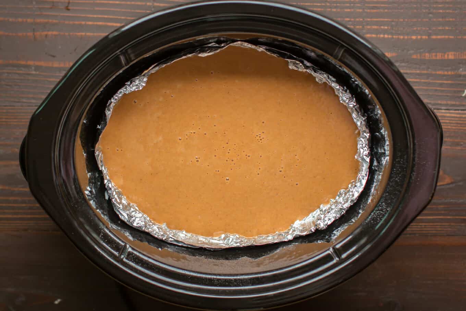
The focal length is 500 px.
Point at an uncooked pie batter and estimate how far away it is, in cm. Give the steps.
Pixel: (231, 145)
Edges: (100, 147), (356, 141)
Apparent size = sqrt((356 - 100)^2 + (147 - 141)^2) = 256 px
Actual size: about 23.0 cm
Depth = focal length * actual size / apparent size = 500 * 23.0 / 256 = 44.9 cm
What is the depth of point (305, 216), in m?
0.453
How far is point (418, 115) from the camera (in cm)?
37.4
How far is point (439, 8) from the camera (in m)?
0.467
